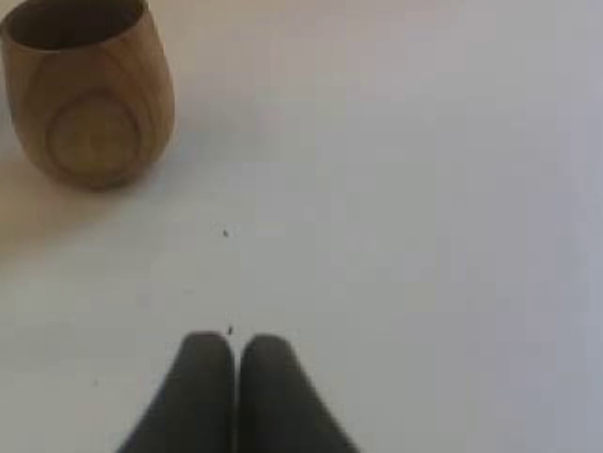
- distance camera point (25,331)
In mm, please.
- Around 384 mm.
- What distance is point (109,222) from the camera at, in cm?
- Around 44.1 cm.
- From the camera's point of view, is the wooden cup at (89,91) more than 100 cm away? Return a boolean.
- False
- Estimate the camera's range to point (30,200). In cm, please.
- Around 46.2 cm.
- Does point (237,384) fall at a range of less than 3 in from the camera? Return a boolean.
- False
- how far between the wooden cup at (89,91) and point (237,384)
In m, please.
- Around 0.334 m.
